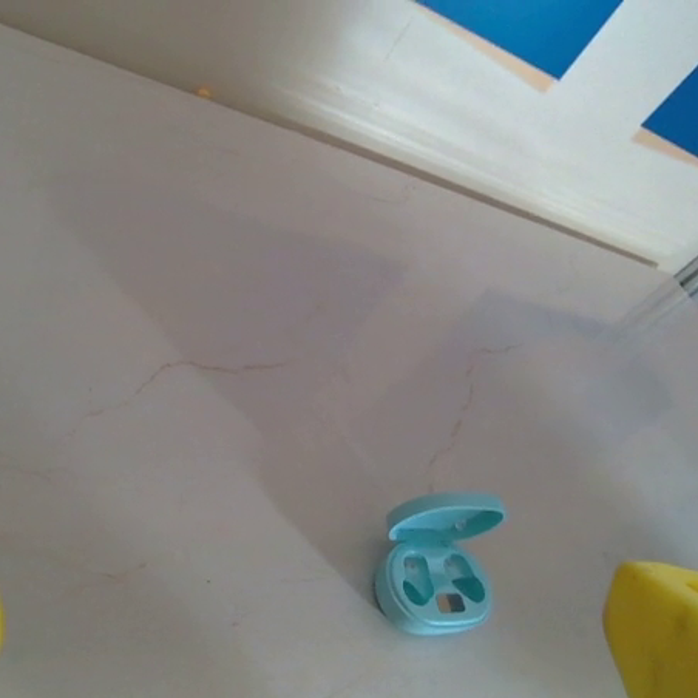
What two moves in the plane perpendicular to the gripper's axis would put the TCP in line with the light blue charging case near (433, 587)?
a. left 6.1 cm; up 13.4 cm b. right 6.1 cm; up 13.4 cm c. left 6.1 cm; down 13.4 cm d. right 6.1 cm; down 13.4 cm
d. right 6.1 cm; down 13.4 cm
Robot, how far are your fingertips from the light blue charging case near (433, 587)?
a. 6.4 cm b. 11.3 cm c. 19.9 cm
c. 19.9 cm
